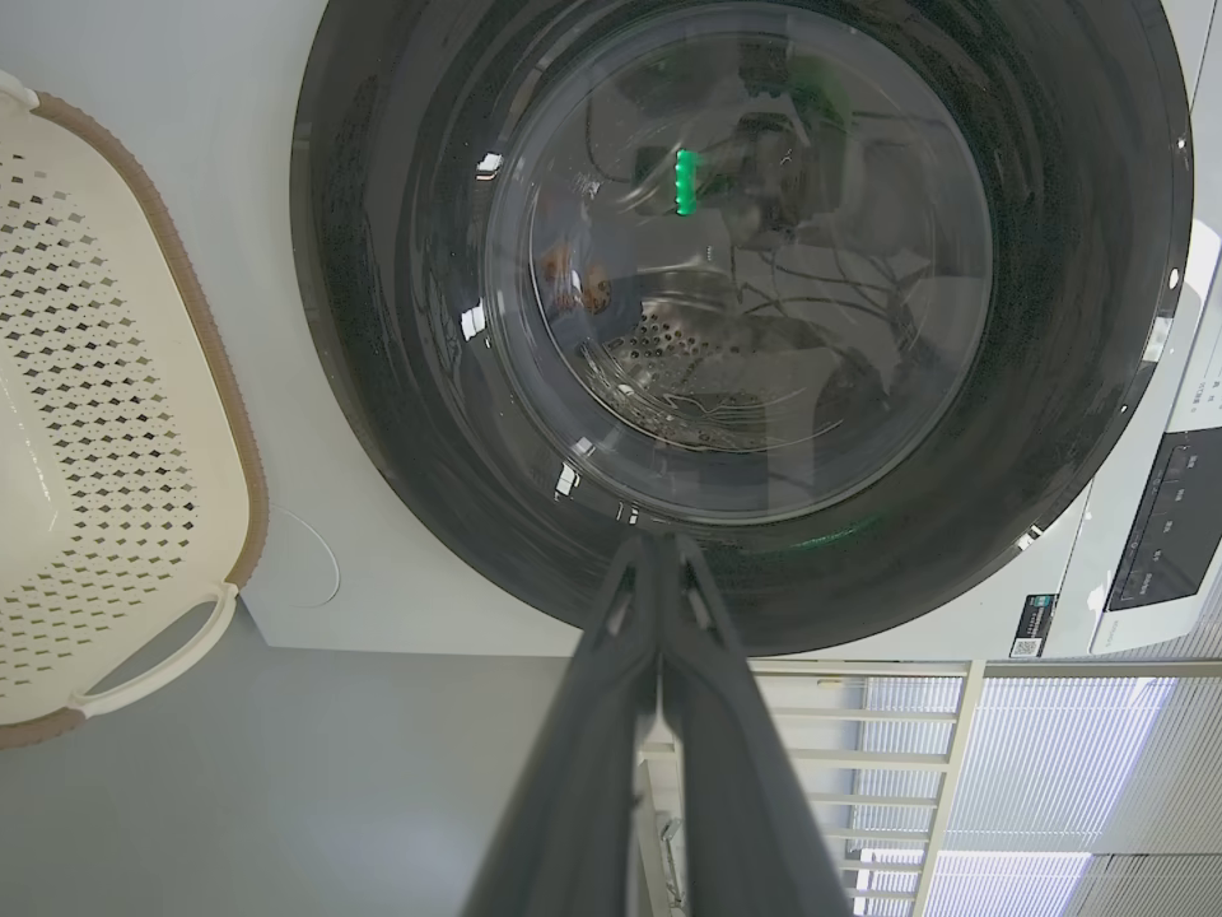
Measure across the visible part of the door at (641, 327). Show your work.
True size: about 42.9 cm
Endpoints: (311, 327), (1152, 327)
Apparent size = 1152 - 311 = 841 px
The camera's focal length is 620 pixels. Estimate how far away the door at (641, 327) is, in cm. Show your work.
Depth = focal length * true size / apparent size = 620 * 42.9 / 841 = 31.6 cm
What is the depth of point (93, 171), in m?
0.302
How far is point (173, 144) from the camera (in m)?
0.326
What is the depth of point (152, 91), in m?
0.314
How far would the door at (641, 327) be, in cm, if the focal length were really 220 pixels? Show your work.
Depth = focal length * true size / apparent size = 220 * 42.9 / 841 = 11.2 cm
